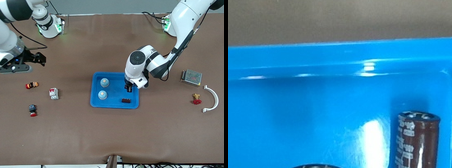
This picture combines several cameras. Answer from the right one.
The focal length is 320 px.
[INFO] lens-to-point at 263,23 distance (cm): 23.1
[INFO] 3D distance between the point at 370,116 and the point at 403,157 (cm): 3.9
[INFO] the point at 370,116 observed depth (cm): 24.2
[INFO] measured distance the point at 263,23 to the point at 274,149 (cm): 9.5
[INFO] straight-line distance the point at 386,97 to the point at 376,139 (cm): 3.4
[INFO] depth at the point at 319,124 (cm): 24.1
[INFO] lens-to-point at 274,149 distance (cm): 24.2
